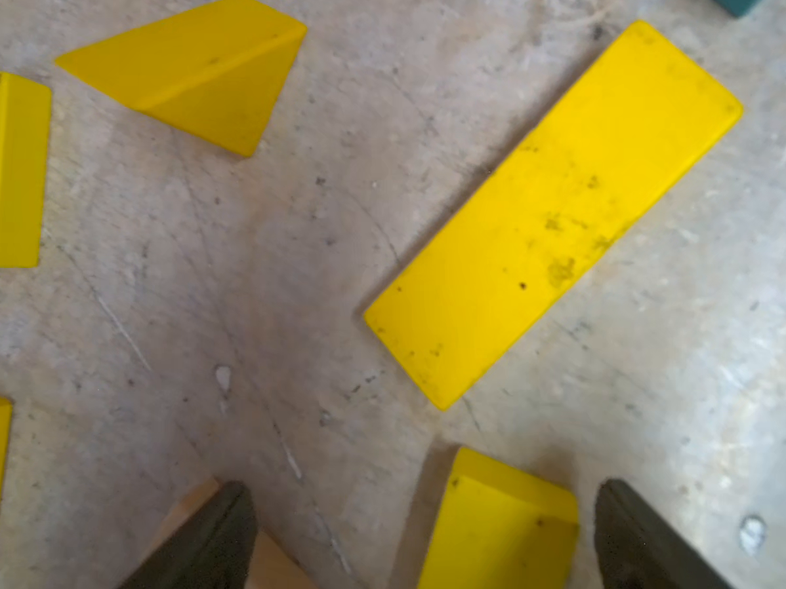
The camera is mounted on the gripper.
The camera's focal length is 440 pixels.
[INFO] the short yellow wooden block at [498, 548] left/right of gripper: right
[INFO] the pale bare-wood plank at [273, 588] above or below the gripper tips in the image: below
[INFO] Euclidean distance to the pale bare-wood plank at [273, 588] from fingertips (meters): 0.06
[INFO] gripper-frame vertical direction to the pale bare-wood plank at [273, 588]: down
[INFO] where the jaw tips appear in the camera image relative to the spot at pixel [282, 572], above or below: above
